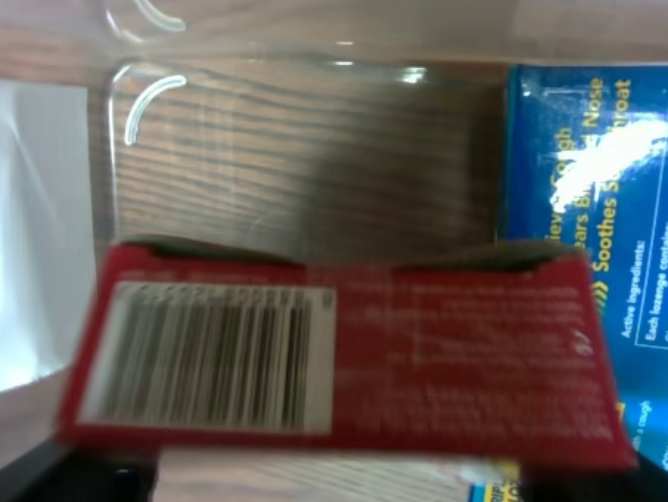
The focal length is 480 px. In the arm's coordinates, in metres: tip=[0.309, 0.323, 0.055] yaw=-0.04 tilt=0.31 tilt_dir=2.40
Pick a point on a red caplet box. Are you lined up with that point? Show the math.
Red caplet box: at (378, 359)
Going straight down, the gripper lands at: (377, 298)
Gap right in the image ≈ 0.013 m
Gap up in the image ≈ 0.026 m (measured in the arm's xy plane; from this camera angle, the point appears below the landing spot)
Image right, in the arm's axes = (cos(yaw), sin(yaw)) = (cos(-0.04), sin(-0.04)) = (0.999, -0.040)
Image up, in the arm's axes = (-sin(yaw), cos(yaw)) = (0.040, 0.999)
Move = gap right × image right + gap up × image up = 0.013 × (0.999, -0.040) + 0.026 × (0.040, 0.999) = (0.014, 0.025) m
Goal = tip + move = (0.309, 0.323) + (0.014, 0.025) = (0.323, 0.348) m
Distance to move = √(0.014² + 0.025²) = 0.029 m
Lined up (within 0.02 m)? 0.029 ≥ 0.02, so no
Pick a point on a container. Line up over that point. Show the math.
Container: at (282, 120)
Going straight down, the gripper lands at: (377, 298)
Gap right in the image ≈ -0.032 m
Gap up in the image ≈ 0.056 m
Image right, in the arm's axes = (cos(yaw), sin(yaw)) = (cos(-0.04), sin(-0.04)) = (0.999, -0.040)
Image up, in the arm's axes = (-sin(yaw), cos(yaw)) = (0.040, 0.999)
Move = gap right × image right + gap up × image up = -0.032 × (0.999, -0.040) + 0.056 × (0.040, 0.999) = (-0.030, 0.057) m
Goal = tip + move = (0.309, 0.323) + (-0.030, 0.057) = (0.279, 0.380) m
Distance to move = √((-0.030)² + 0.057²) = 0.064 m
Lined up to begin with (within 0.02 m)? 0.064 ≥ 0.02, so no
